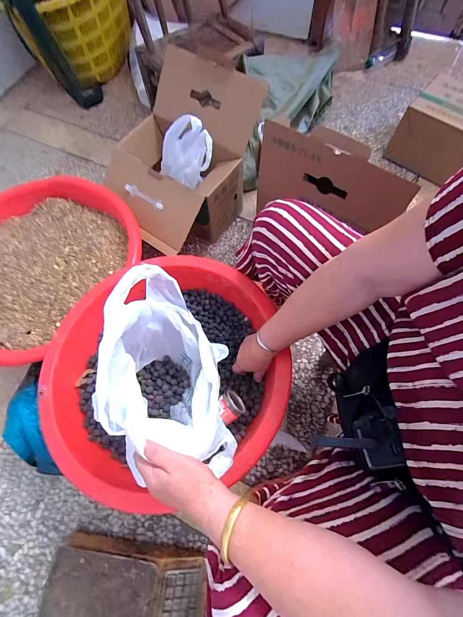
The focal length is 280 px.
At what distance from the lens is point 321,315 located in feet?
1.347

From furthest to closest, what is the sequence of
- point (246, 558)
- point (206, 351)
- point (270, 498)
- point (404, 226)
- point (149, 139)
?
point (149, 139) → point (206, 351) → point (270, 498) → point (404, 226) → point (246, 558)

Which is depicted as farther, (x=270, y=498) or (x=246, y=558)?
(x=270, y=498)

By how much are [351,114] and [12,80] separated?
5.512 ft

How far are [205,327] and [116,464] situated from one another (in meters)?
0.350

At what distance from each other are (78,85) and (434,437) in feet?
6.349

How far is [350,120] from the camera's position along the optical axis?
1252mm

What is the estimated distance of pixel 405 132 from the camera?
1.056 metres

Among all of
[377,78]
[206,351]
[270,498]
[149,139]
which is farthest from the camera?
[377,78]

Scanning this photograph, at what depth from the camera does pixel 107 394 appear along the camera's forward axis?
37.2cm

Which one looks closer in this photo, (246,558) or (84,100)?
(246,558)

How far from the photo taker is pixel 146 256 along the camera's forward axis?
1040mm

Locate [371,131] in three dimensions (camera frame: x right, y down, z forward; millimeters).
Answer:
(593, -737, 1227)

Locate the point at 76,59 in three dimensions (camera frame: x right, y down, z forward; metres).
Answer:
(-0.761, -1.211, 1.438)

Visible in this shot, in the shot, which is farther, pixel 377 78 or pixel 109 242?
pixel 377 78

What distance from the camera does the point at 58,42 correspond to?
1343mm

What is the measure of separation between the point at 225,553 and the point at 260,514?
1.90 inches

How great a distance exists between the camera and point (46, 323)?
2.384 feet

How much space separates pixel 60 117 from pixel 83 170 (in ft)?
1.516

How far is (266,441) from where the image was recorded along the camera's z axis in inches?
18.95

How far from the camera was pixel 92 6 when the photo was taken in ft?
4.350

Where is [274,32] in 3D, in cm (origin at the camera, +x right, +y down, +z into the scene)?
(22.0, -140.6, 152.1)

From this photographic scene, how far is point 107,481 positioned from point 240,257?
51.6cm
